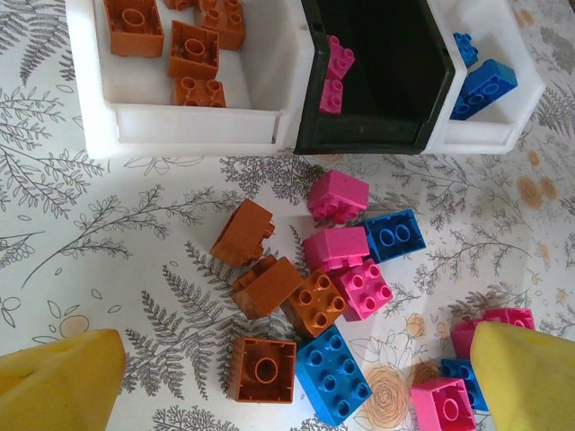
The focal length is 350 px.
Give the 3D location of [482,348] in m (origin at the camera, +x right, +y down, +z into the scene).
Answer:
(0.049, 0.034, 0.089)

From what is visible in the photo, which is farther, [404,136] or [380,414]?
[404,136]

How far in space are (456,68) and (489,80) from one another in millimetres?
82

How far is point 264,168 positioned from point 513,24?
0.906ft

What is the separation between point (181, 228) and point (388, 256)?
0.144m

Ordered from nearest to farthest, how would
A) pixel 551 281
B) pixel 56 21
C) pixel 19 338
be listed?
pixel 19 338 → pixel 56 21 → pixel 551 281

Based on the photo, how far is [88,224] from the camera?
19.5 centimetres

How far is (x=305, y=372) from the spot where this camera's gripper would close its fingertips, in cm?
12.0

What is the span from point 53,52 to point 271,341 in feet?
0.726

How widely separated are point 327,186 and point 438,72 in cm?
12.2

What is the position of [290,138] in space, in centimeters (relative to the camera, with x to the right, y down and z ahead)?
(0.0, -5.0, 22.5)

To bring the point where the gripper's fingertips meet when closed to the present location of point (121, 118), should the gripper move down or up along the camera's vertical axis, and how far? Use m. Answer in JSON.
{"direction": "up", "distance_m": 0.084}

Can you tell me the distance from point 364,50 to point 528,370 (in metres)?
0.314

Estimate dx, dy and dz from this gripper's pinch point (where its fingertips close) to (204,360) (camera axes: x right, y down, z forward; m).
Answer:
(-0.051, 0.047, 0.103)

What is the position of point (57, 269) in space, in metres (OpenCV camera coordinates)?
(-0.122, 0.028, 0.181)

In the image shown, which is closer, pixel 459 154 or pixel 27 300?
pixel 27 300

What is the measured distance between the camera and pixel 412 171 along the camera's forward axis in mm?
318

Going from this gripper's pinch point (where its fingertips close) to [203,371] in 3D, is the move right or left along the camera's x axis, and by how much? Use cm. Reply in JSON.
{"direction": "left", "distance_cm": 5.1}

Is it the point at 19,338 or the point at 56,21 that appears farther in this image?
the point at 56,21

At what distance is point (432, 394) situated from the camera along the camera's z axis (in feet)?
0.733

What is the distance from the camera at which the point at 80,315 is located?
0.179 meters

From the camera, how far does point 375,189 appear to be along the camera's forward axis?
0.958ft

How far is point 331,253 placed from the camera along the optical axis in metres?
0.217

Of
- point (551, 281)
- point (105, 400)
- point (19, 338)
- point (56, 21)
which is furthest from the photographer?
point (551, 281)

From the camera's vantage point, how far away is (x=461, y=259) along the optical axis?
307 millimetres

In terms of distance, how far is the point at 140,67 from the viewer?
0.768ft

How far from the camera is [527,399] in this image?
73 millimetres
